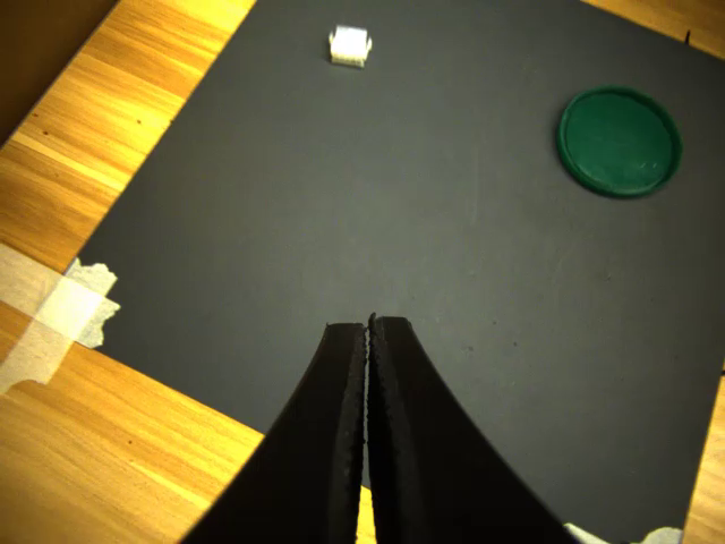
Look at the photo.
[request] how far away is the flat round green lid seen at (620,141) from the tiny white terminal seen at (349,47)
[reply] 16.5 cm
[request] How wide does the flat round green lid measure?
[reply] 7.0 cm
[request] What's the grasp width for the tiny white terminal?
[reply] 2.5 cm
[request] How far from the camera would you say the tiny white terminal is?
[reply] 40.5 cm
